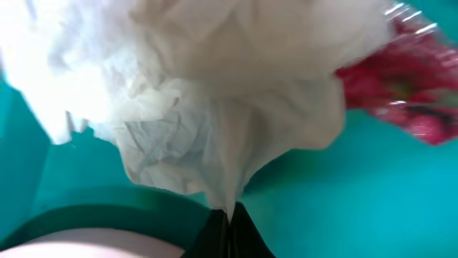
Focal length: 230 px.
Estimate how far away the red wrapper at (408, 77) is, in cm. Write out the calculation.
Real span ≈ 3.5 cm
Edge pixels: (389, 122), (432, 22)
Span in the image = sqrt((432 - 389)^2 + (122 - 22)^2) = 109 px
Depth = focal length * real span / span in the image = 230 * 3.5 / 109 = 7.4 cm
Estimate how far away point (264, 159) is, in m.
0.093
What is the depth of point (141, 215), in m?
0.111
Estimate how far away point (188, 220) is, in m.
0.109
